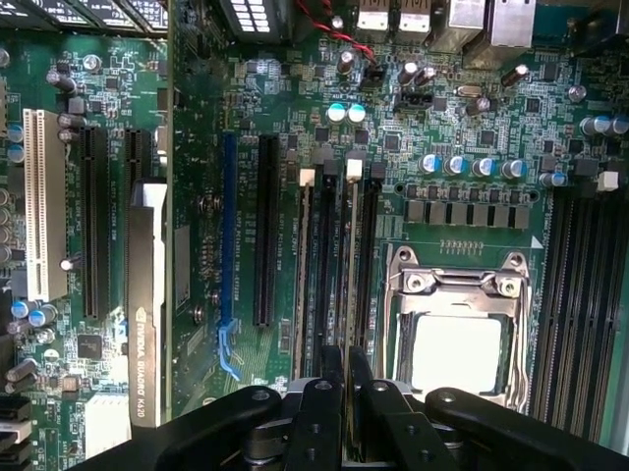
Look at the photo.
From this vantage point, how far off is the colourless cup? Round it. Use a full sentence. I'd need a view that shows the colourless cup, and this one doesn't.
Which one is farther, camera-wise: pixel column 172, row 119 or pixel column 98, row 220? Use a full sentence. Between pixel column 172, row 119 and pixel column 98, row 220, the one lying at greater depth is pixel column 98, row 220.
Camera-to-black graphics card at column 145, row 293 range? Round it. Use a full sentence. The z-distance from the camera to the black graphics card at column 145, row 293 is 12 cm.
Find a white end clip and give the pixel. column 355, row 169
